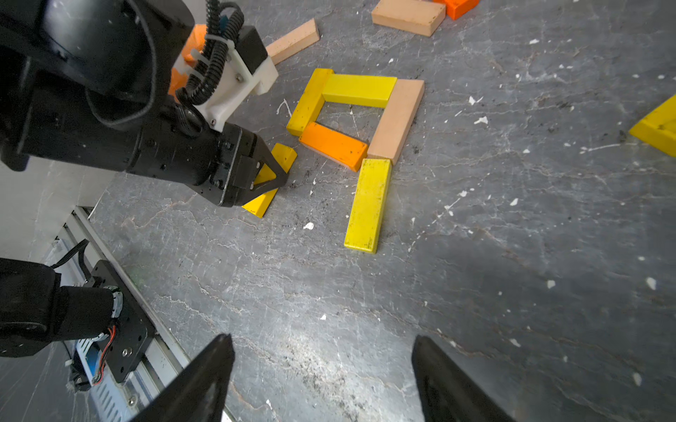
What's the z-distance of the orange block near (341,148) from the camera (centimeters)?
It's about 26.8 centimeters away.

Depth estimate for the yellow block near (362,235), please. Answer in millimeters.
About 226 millimeters.

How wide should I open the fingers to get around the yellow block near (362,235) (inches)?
Something like 1.2 inches.

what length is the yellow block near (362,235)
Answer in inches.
Somewhere around 3.5 inches.

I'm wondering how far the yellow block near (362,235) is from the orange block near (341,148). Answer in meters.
Approximately 0.099 meters.

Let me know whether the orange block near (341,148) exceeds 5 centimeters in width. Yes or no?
no

